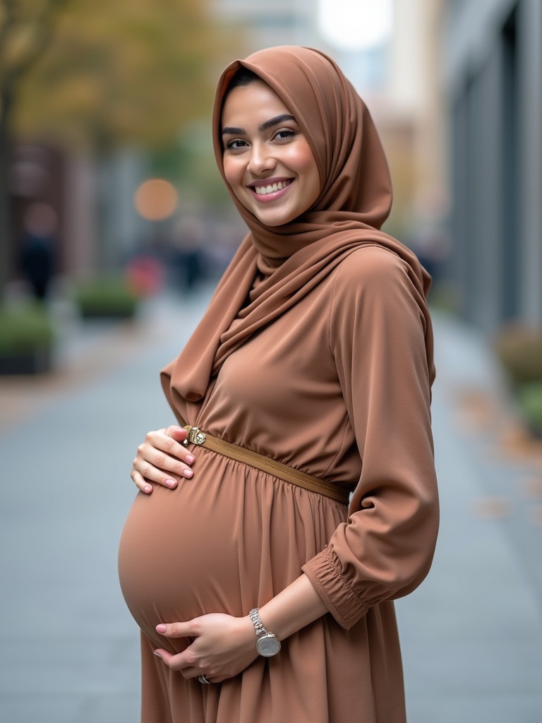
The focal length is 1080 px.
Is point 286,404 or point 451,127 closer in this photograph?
point 286,404

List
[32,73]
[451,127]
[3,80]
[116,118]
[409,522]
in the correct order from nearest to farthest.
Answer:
1. [409,522]
2. [3,80]
3. [32,73]
4. [116,118]
5. [451,127]

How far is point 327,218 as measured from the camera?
2.32m

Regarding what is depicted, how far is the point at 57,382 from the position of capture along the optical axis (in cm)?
1370

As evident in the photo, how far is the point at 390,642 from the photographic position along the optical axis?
2.46 m

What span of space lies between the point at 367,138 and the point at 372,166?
0.06 metres

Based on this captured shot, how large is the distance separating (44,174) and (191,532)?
121 feet

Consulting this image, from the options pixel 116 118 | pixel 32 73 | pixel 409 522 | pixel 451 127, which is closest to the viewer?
pixel 409 522

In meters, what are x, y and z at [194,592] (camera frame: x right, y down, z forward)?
(-0.16, 0.49, 2.29)

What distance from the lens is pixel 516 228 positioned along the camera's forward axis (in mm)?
17344

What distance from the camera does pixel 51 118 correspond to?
21.4 m

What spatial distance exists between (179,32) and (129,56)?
1.75m

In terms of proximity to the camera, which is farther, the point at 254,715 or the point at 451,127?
the point at 451,127

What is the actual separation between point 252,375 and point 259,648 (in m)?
0.55

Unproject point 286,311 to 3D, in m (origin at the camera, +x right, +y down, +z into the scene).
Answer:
(0.03, -0.10, 2.26)

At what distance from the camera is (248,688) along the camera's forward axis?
87.6 inches

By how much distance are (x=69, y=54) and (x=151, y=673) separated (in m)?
17.5

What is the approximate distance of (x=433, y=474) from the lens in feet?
7.01

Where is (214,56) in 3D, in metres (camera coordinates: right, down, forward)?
(-1.19, -6.37, 22.55)

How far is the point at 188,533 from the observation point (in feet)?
7.58

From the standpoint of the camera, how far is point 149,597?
2.36 m

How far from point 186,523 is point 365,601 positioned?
42cm

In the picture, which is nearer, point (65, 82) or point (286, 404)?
point (286, 404)
